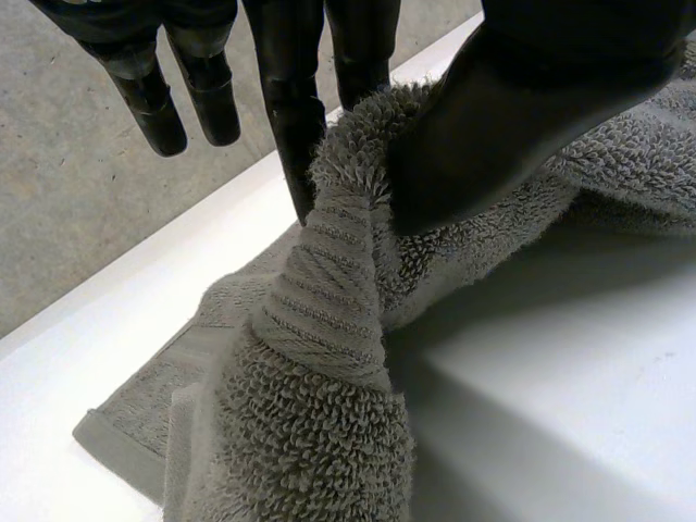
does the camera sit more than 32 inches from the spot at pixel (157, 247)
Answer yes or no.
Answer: no
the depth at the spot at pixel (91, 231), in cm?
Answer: 63.0 centimeters
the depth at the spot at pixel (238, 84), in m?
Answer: 0.689 meters
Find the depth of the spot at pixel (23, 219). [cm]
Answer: 58.5 centimeters
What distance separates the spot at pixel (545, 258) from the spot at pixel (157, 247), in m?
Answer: 0.531 meters
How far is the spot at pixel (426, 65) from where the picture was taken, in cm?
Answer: 76.2 centimeters
